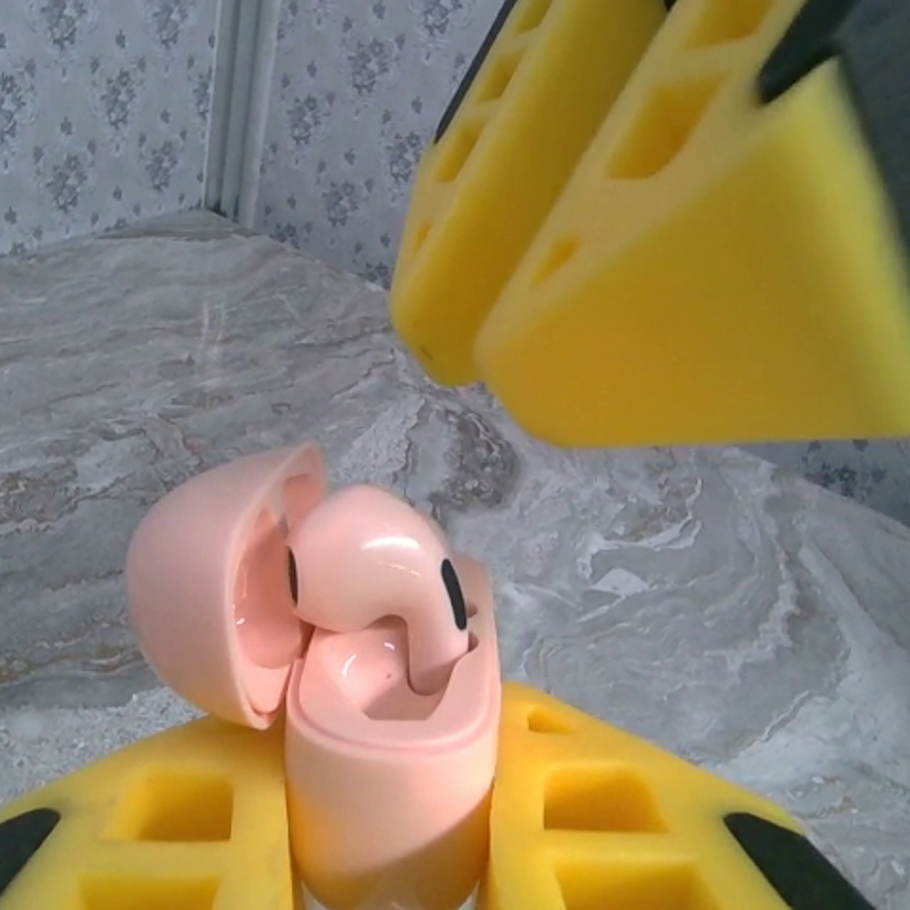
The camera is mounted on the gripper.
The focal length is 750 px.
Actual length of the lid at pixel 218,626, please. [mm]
about 24 millimeters

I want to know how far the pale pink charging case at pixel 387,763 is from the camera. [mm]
about 61 millimeters

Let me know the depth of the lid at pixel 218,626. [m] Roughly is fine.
about 0.06 meters

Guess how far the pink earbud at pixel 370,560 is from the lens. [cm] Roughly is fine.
about 7 centimeters

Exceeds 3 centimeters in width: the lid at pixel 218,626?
no

